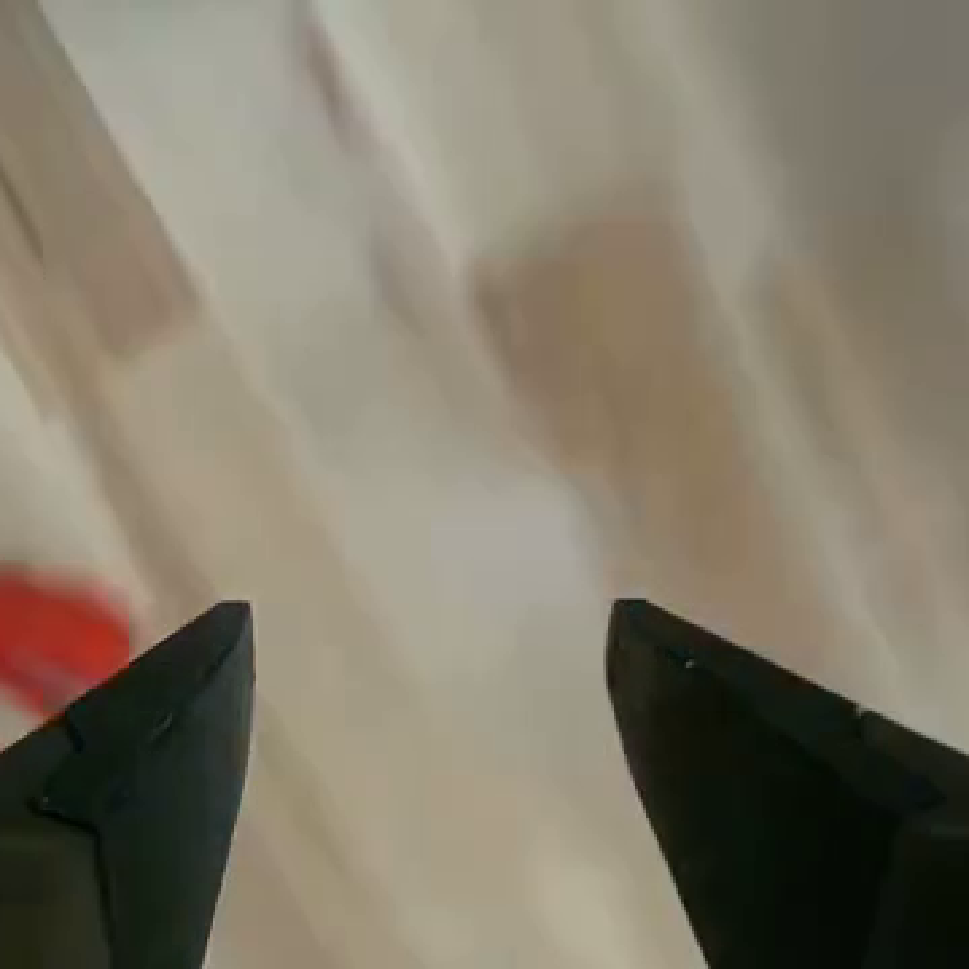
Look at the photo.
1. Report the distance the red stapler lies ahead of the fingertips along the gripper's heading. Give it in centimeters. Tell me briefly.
6.1 cm more.
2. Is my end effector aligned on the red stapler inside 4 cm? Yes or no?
No.
